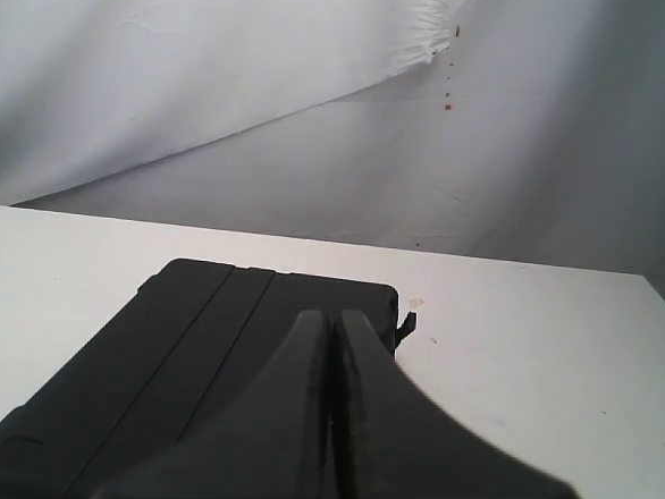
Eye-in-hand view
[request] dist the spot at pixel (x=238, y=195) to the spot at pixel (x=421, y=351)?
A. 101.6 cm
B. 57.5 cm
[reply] B
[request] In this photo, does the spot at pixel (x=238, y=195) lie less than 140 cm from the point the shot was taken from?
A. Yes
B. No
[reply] A
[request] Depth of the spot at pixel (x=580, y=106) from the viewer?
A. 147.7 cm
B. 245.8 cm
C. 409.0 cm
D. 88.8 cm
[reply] D
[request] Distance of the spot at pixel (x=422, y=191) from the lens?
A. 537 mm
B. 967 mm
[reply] B
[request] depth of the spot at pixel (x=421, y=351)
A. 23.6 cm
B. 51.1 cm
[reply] B
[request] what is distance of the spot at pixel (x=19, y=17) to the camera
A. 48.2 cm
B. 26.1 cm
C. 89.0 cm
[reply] C
